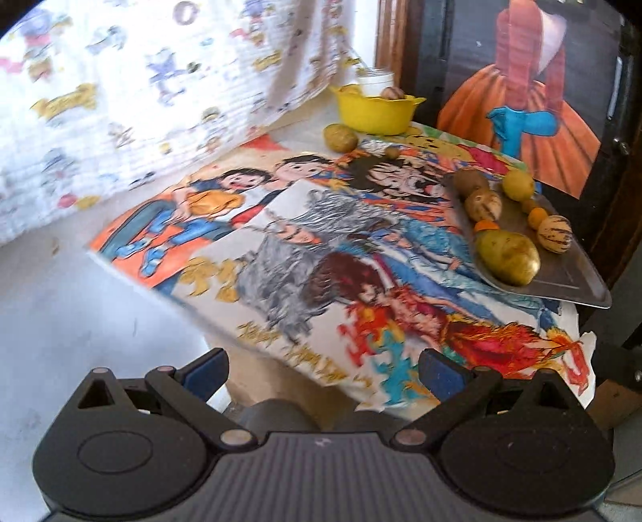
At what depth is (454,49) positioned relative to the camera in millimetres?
658

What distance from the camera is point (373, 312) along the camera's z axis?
21.9cm

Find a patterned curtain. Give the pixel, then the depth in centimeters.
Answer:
(120, 100), 21.1 centimeters

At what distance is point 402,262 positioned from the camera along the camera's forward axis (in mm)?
272

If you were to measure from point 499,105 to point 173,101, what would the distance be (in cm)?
93.0

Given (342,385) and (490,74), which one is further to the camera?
(490,74)

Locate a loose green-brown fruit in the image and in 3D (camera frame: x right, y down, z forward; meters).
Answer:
(340, 137), at (0.029, -0.242, 0.472)

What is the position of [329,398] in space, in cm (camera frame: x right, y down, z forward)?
(0.4, 7.5, 17.4)

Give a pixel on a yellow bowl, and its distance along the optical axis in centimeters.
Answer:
[375,110], 53.9 centimeters

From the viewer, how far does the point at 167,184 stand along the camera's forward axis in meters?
0.354

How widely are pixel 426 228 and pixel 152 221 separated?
0.319 m

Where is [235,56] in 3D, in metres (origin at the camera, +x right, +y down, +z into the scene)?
(-0.118, -0.297, 0.305)

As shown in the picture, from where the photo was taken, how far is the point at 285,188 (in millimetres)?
385

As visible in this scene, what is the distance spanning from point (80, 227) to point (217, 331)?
0.232 metres

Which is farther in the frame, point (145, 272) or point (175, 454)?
point (145, 272)

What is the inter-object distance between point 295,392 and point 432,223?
26.3 cm

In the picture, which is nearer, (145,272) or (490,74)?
(145,272)

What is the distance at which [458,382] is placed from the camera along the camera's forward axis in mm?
97

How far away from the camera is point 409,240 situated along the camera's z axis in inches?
11.83

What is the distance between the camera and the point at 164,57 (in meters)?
0.224

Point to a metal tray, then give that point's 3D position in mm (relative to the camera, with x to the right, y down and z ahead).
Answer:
[562, 276], at (292, -2, 277)
